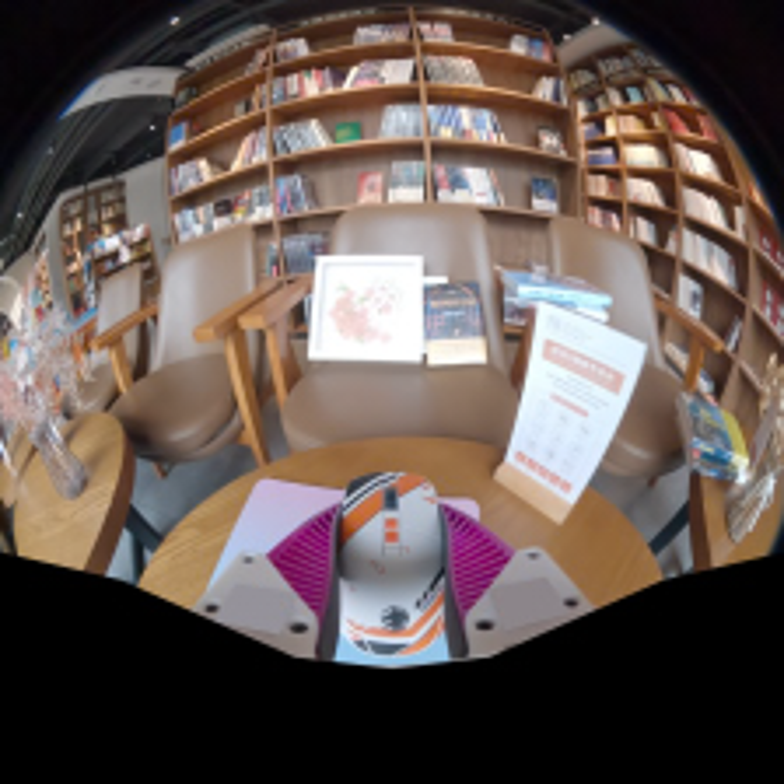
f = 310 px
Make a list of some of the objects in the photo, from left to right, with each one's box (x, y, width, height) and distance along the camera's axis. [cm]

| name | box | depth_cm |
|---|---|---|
| brown leather chair | [94, 224, 182, 242] | 64.0 |
| brown leather chair | [238, 203, 280, 249] | 63.3 |
| white framed picture | [308, 256, 116, 108] | 77.7 |
| dark blue book | [424, 280, 62, 84] | 74.3 |
| white sign with stand | [497, 304, 151, 218] | 22.1 |
| dark blue book | [532, 178, 24, 36] | 130.4 |
| brown leather chair | [550, 217, 171, 263] | 46.6 |

